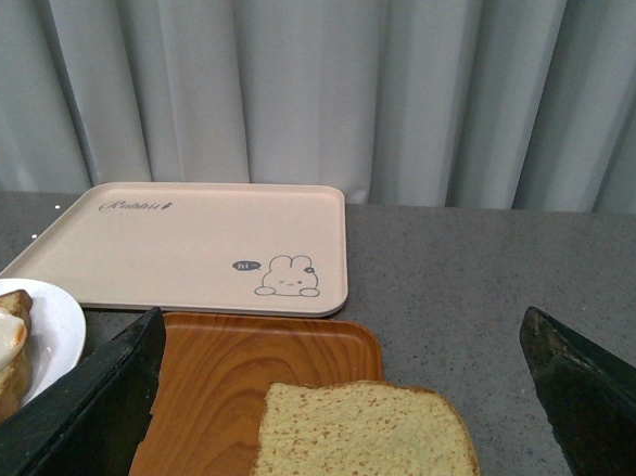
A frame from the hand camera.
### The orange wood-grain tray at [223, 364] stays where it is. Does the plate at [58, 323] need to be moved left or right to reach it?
right

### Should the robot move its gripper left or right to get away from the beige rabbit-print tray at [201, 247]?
right

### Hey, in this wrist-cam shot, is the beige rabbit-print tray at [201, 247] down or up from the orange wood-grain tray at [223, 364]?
up

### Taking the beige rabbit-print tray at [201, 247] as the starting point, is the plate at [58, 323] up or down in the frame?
down

